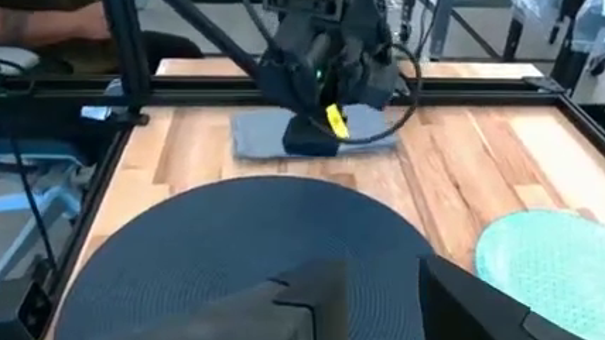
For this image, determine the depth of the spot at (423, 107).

79.5 centimetres

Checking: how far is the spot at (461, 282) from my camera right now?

8.3 centimetres

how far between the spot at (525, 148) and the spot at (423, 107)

18.6 centimetres

